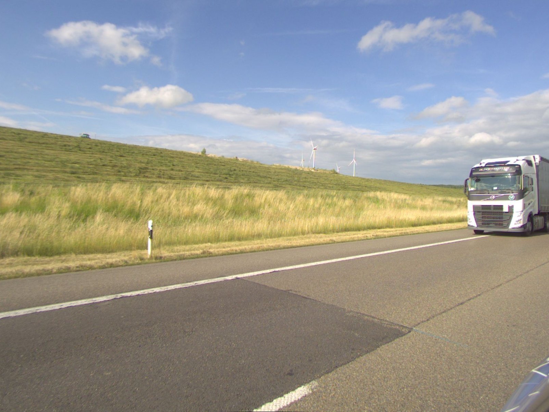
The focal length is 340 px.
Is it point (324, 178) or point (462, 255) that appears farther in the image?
point (324, 178)

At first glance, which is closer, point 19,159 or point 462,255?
point 462,255

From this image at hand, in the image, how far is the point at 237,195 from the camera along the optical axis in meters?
30.7

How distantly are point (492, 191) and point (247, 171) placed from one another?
43275mm

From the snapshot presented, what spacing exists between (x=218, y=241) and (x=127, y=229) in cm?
342

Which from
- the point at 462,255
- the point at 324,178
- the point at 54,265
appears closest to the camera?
the point at 54,265

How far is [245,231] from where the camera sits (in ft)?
50.4

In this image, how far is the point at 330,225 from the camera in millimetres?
18804

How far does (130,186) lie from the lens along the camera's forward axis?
28.5 metres

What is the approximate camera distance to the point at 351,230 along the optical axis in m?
19.2

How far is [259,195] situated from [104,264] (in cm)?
2452

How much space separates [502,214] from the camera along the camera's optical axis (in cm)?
1645

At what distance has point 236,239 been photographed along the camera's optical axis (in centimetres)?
1427

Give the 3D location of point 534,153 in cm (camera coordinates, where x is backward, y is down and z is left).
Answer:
(-1766, -260, -1335)

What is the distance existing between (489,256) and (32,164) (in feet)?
118

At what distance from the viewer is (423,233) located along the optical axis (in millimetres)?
17459

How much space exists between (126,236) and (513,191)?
55.5 ft

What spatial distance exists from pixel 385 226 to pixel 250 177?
104ft

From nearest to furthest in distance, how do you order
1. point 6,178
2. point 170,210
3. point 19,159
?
1. point 170,210
2. point 6,178
3. point 19,159

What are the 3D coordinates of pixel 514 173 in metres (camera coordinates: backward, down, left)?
(-16.36, -1.48, -11.40)

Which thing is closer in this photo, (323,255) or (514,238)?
(323,255)

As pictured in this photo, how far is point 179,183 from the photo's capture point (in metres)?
35.2

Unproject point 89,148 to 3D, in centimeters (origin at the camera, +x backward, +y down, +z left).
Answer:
(-5123, -835, 2808)
